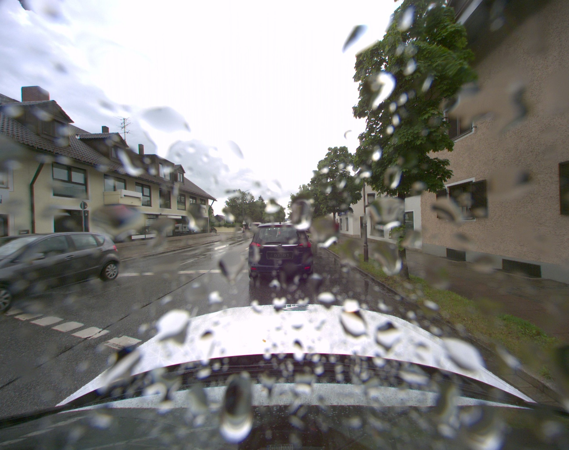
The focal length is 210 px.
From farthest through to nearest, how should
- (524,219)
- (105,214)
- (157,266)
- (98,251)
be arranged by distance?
(105,214) > (157,266) > (98,251) > (524,219)

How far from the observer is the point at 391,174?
15.5ft

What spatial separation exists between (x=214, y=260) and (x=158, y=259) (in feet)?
7.50

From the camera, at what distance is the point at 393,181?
17.3ft

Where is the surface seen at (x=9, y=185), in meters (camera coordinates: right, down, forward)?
(-14.78, -1.98, 11.26)

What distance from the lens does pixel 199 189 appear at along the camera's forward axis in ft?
119

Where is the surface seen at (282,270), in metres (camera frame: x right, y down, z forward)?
(-0.16, 1.14, 5.31)

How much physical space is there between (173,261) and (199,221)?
28033 mm

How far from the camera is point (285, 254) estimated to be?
5389 millimetres

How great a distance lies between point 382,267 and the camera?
6863mm

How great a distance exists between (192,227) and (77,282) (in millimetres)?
32910

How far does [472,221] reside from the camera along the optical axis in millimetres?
7147

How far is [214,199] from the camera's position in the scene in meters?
37.5

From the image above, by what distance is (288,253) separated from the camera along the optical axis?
18.1 ft

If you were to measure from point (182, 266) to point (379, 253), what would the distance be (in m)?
9.16

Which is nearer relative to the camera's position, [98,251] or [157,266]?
[98,251]

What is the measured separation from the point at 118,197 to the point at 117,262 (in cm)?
1292

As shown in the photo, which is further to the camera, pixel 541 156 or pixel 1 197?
pixel 1 197

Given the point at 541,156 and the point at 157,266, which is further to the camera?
the point at 157,266

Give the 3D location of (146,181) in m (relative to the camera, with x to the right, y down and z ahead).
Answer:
(-13.44, -3.92, 20.16)

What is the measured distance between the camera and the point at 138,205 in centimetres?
1861

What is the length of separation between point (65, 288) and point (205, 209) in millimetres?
28124

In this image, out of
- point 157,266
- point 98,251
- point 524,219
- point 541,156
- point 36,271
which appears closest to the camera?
point 36,271
